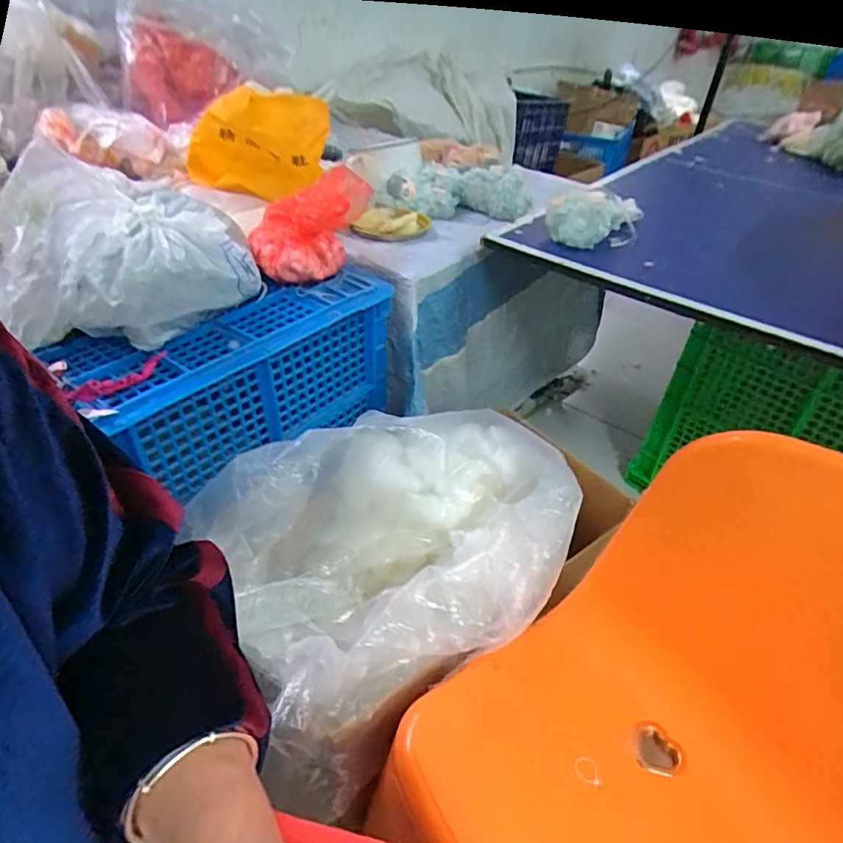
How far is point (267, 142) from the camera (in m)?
0.814
